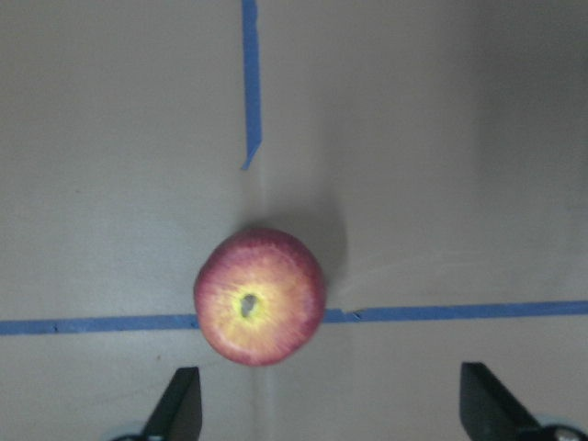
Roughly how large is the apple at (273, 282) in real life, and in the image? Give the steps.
True size ≈ 7.4 cm
Edge pixels: (211, 345), (307, 249)
Apparent size = √((307 - 211)² + (345 - 249)²) = 136 px
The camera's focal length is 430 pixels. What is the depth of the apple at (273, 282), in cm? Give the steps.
Distance from the camera = focal length × true size / apparent size = 430 × 7.4 / 136 = 23.4 cm
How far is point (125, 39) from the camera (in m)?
0.267
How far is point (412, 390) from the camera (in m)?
0.295
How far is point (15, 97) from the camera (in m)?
0.270
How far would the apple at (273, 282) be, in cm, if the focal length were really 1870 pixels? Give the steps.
Distance from the camera = focal length × true size / apparent size = 1870 × 7.4 / 136 = 101.8 cm
